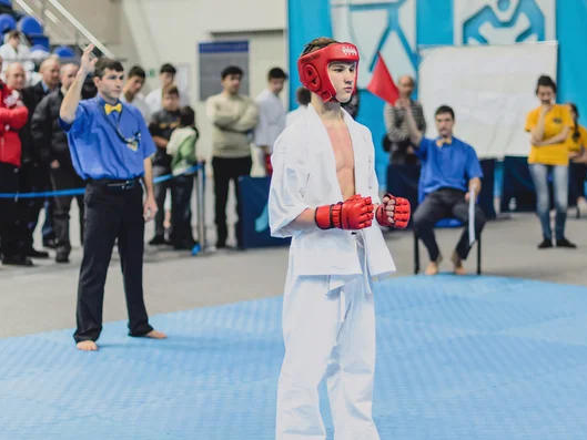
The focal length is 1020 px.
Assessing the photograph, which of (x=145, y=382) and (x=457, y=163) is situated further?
(x=457, y=163)

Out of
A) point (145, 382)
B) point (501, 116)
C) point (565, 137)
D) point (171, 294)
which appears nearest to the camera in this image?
point (145, 382)

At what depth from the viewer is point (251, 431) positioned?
476cm

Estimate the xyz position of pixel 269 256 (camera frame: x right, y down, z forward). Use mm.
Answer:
(-253, 380, 10585)

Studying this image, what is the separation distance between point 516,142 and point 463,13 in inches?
90.0

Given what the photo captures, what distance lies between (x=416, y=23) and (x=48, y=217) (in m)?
8.45

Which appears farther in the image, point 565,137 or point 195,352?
point 565,137

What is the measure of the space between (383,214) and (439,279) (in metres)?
5.13

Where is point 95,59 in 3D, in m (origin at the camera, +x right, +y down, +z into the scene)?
(-1.20, -0.98, 6.20)

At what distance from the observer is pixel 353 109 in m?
11.2

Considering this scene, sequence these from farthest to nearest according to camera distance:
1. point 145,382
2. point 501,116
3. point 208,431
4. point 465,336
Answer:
point 501,116 → point 465,336 → point 145,382 → point 208,431

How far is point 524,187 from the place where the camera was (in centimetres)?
1458

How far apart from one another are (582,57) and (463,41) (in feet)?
6.68

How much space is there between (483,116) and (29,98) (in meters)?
8.58

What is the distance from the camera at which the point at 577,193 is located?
14.1 meters

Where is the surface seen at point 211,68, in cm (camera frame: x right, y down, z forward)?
(-172, -318, 2135)

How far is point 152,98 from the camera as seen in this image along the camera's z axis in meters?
11.8

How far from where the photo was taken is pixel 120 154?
6.51 metres

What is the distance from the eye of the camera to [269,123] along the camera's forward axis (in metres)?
11.5

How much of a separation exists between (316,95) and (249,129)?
7.03 m

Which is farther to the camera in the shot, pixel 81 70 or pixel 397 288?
pixel 397 288

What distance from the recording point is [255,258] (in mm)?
10451

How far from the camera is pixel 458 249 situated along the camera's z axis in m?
9.30
